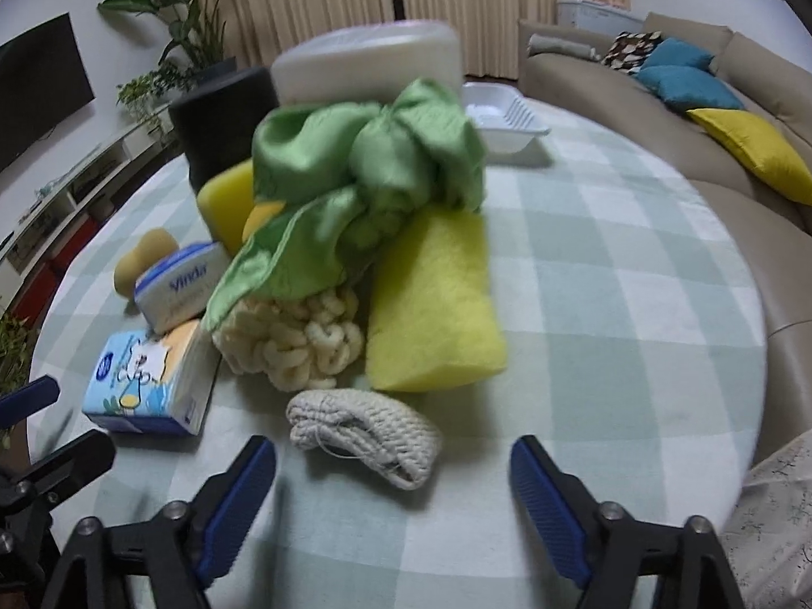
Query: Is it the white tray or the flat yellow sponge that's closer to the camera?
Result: The flat yellow sponge sits closer.
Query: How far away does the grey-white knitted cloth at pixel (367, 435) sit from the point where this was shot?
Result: I'd estimate 10.9 cm.
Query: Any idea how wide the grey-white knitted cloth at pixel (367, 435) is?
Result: I'd put it at 2.4 cm.
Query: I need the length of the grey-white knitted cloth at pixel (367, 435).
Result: I'd guess 5.4 cm.
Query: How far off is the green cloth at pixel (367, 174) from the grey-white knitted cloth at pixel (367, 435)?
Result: About 8.7 cm.
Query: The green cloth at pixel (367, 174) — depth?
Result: 10.7 cm or so.
